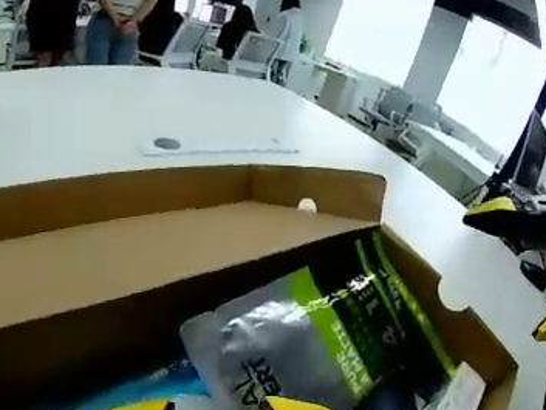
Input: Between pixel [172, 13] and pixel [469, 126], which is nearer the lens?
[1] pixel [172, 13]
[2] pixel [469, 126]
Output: 1
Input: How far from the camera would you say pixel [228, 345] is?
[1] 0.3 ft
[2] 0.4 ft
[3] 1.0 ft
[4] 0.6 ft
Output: 2
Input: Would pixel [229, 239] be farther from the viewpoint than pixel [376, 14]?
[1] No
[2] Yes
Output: 1
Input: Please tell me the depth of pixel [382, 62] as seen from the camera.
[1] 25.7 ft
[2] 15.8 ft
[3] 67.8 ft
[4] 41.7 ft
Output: 2
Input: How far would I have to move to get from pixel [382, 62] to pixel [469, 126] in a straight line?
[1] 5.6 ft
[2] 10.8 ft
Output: 1
